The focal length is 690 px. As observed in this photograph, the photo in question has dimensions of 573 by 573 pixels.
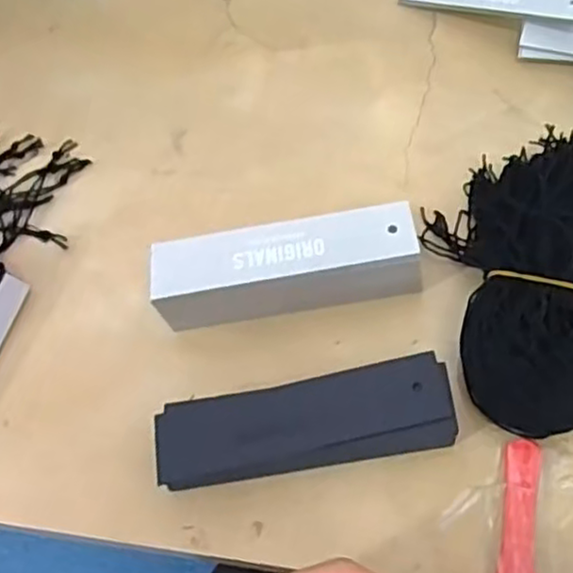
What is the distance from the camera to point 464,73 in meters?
0.415

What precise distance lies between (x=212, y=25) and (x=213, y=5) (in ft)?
0.065

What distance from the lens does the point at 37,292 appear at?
38.2 centimetres

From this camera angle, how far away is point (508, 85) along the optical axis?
0.404 meters

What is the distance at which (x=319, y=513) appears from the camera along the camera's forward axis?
0.987ft

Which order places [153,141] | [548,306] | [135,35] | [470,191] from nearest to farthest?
[548,306]
[470,191]
[153,141]
[135,35]

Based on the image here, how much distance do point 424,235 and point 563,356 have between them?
0.360ft

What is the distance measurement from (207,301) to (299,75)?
0.169 m

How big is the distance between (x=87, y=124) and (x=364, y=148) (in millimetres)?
171

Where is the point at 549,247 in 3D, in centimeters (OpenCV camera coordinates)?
(12.0, -1.8, 30.3)

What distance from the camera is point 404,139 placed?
39.8 cm

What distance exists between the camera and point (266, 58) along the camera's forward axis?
17.61 inches

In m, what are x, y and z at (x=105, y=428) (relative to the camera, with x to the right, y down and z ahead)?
(-0.083, 0.066, 0.338)

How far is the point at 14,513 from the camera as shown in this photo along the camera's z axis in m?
0.330

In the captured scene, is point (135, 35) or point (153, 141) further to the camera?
point (135, 35)

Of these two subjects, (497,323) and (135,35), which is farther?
(135,35)

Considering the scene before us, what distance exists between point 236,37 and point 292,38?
0.123 ft

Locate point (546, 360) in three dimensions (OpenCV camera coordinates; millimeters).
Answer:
(108, 30, 275)

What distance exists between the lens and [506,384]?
28.6 centimetres

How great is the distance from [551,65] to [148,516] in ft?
1.098

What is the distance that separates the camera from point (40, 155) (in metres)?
0.429

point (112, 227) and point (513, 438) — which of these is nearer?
point (513, 438)

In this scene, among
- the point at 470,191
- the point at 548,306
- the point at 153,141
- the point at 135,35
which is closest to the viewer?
the point at 548,306
